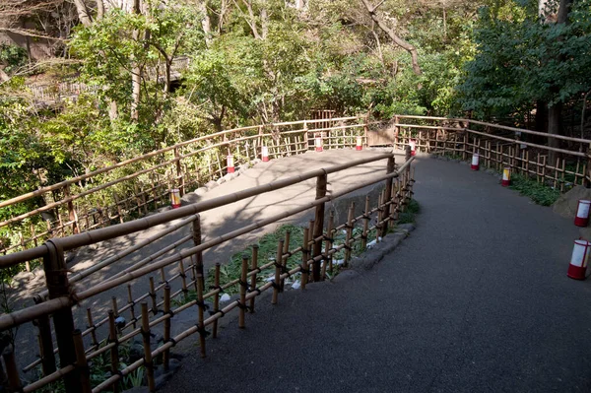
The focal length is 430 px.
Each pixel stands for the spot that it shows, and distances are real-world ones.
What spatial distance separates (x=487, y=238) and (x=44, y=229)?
7947 mm

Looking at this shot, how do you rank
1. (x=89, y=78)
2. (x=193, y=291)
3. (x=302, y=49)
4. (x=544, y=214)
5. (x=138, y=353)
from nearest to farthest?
(x=138, y=353) → (x=193, y=291) → (x=544, y=214) → (x=89, y=78) → (x=302, y=49)

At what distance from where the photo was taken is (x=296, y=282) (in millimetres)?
4207

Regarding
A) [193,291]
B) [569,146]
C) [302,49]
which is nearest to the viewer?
[193,291]

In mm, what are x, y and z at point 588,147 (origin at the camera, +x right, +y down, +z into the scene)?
(5141, -864, 7566)

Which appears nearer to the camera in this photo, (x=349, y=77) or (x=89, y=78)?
(x=89, y=78)

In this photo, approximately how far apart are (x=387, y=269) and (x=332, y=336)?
146 centimetres

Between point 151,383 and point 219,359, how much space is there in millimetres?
452

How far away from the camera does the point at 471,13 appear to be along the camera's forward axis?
59.4ft

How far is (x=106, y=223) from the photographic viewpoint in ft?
25.3

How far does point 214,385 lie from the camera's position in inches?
97.1

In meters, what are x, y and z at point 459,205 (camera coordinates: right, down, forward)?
(2.73, 0.15, 7.19)

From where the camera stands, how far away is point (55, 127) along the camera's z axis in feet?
33.1

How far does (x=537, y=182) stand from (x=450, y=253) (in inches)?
185

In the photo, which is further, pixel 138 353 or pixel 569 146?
pixel 569 146

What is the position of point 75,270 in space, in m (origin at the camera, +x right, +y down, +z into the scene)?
(-3.24, 1.09, 6.34)

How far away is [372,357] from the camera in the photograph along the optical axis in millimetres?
2822

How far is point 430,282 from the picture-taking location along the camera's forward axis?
13.4ft

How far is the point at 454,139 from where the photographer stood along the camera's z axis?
1232 centimetres

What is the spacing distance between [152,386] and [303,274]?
5.07 feet

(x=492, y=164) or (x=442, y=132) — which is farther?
(x=442, y=132)

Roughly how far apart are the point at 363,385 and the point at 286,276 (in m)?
1.06

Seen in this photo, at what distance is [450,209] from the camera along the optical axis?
6898 millimetres
